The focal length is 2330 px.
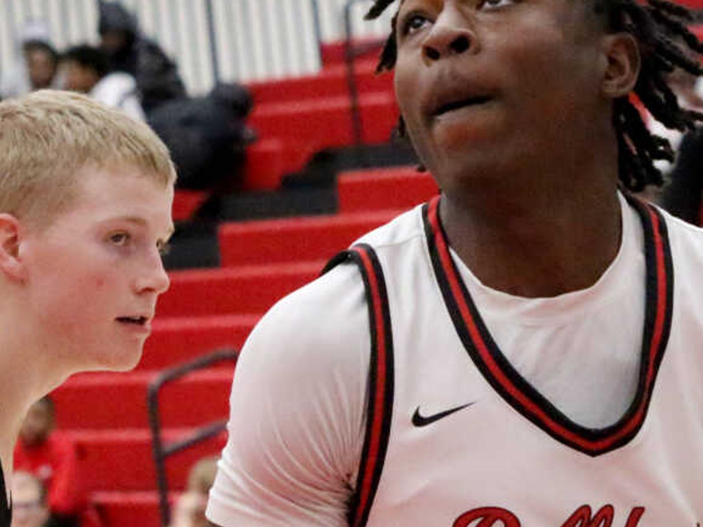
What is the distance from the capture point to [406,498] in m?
2.67

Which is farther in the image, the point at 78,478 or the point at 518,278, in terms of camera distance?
the point at 78,478

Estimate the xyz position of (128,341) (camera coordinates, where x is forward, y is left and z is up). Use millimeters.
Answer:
(3092, 291, -102)

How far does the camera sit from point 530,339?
273cm

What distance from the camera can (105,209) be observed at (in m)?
3.06

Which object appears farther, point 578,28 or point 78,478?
point 78,478

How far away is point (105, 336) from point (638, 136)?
743mm

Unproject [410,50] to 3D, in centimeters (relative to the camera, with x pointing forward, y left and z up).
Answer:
(276, -7, 25)

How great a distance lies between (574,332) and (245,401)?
398mm

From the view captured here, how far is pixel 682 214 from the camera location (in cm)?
994

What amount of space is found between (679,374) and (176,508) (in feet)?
23.4

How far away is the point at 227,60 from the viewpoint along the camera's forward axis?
19121 mm

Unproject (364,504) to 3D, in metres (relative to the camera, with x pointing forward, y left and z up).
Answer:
(2.69, -0.01, -0.28)

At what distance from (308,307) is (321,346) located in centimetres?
6

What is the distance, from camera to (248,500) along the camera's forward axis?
8.79 ft

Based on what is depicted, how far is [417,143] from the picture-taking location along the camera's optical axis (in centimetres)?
285

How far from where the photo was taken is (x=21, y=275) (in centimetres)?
303

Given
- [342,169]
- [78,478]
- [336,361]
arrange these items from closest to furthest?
[336,361], [78,478], [342,169]

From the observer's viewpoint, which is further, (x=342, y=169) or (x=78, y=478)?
(x=342, y=169)

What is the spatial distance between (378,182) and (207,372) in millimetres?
1612

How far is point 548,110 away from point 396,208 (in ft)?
31.0

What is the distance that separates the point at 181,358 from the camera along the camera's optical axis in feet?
39.4

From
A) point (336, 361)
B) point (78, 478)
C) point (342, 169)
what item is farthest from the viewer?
point (342, 169)
